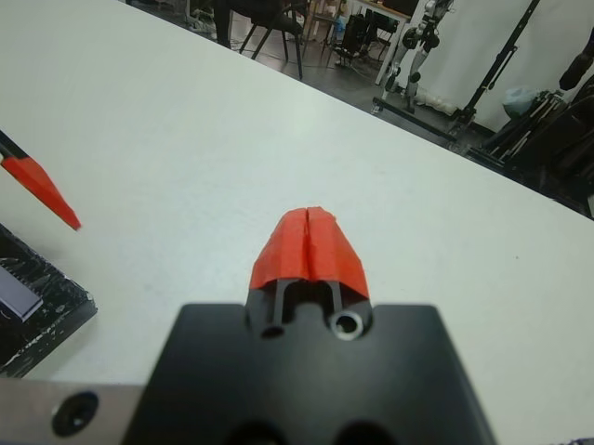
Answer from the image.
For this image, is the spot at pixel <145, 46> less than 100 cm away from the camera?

Yes.

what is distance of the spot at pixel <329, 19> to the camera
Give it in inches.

It's roughly 152.9 in from the lens.

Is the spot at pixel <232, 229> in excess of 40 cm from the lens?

No.

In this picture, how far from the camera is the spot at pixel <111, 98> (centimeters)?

About 35.0 cm from the camera.

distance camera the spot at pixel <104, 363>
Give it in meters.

Maybe 0.148 m.

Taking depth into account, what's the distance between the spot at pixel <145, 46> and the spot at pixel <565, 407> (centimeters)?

Looks like 71.5 cm.

